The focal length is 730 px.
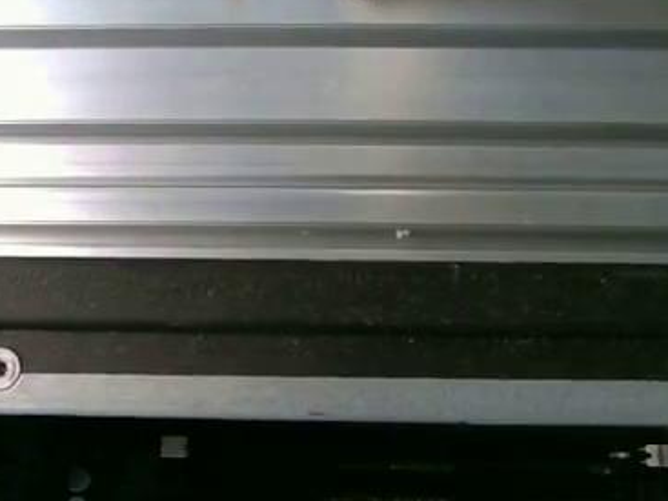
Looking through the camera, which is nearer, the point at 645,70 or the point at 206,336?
the point at 206,336

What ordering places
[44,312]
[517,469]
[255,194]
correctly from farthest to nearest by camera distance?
[255,194]
[517,469]
[44,312]

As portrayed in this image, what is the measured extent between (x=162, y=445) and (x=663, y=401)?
157 millimetres

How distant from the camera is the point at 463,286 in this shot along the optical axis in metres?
0.084

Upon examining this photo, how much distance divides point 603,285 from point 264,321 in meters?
0.039

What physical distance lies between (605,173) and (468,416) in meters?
0.217

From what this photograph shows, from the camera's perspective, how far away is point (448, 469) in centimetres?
22.2

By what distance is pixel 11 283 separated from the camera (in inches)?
3.23

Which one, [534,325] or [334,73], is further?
[334,73]

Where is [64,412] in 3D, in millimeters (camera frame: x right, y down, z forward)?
(-31, 19, 81)

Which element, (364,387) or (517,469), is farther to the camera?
(517,469)

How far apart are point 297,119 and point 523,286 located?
0.203 metres

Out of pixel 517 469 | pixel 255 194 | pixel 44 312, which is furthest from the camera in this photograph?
pixel 255 194

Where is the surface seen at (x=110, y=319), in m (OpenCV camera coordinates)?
(-0.026, 0.008, 0.082)

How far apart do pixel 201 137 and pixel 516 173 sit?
118mm

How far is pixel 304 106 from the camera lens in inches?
10.94

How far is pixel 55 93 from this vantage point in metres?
0.275

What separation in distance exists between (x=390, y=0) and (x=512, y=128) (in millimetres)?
68

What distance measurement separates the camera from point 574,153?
278 mm

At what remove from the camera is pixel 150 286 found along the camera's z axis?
0.083 metres

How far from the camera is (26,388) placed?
0.081m

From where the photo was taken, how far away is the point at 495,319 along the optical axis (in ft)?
0.274

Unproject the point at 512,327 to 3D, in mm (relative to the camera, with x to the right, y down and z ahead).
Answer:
(20, 9, 83)
